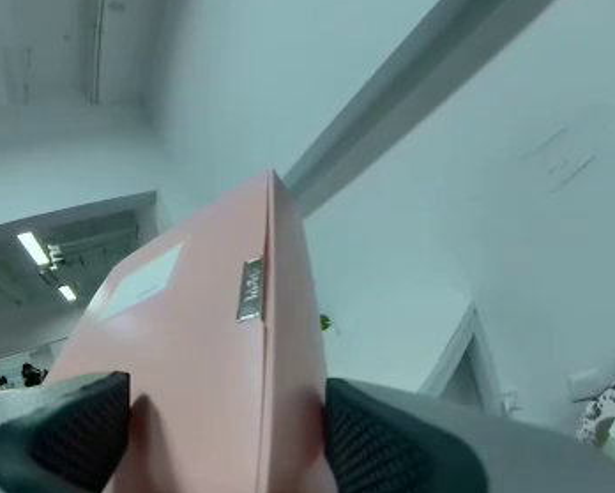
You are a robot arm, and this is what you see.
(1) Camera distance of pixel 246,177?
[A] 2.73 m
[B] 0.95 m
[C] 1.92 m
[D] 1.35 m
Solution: D
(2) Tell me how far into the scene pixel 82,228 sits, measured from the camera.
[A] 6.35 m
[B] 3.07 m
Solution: B
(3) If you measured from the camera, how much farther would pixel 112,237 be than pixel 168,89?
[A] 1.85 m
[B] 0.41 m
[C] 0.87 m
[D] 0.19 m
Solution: A
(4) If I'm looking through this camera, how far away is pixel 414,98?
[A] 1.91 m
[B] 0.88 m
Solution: B
